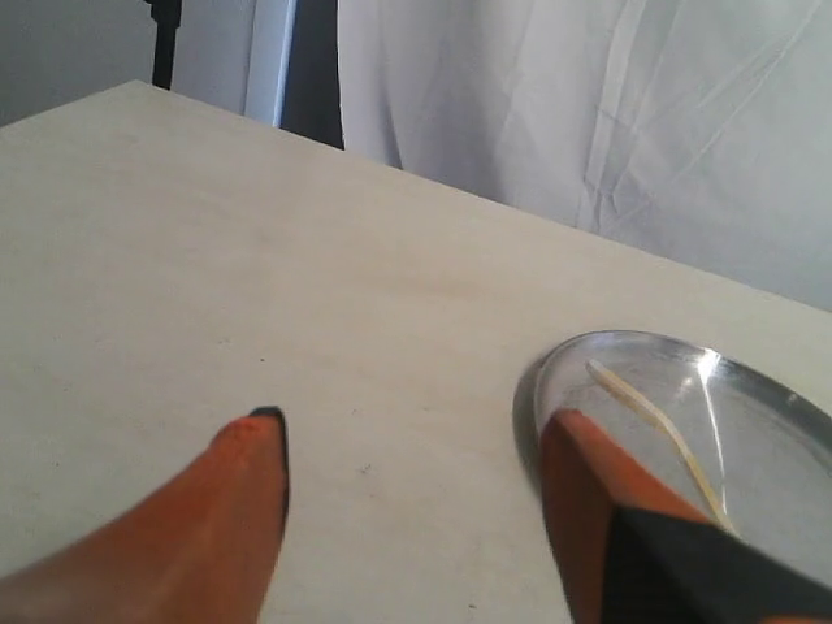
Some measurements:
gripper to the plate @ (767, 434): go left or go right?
right
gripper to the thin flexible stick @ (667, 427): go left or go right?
right
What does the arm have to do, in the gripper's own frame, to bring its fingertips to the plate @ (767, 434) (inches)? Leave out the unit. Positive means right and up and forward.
(9.6, -7.3, 11.2)
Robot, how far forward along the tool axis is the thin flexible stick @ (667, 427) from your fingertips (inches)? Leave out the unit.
10.6
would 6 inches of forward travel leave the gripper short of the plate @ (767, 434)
yes
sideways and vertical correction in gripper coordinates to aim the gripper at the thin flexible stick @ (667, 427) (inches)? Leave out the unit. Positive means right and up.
(6.6, -6.7)
